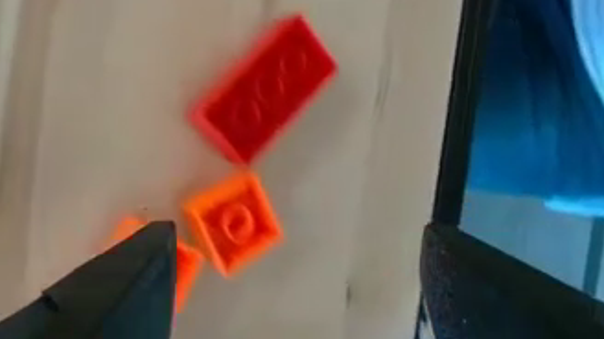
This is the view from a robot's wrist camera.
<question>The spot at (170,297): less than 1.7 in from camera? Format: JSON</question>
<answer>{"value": false}</answer>
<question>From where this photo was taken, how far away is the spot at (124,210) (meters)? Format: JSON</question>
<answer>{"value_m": 0.249}</answer>
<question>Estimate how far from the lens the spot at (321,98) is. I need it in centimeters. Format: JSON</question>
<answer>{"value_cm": 29.7}</answer>
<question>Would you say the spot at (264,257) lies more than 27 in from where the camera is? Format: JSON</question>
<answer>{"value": false}</answer>
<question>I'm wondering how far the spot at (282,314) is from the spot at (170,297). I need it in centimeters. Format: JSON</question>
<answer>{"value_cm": 20.7}</answer>
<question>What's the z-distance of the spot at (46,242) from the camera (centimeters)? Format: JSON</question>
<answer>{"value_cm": 23.3}</answer>
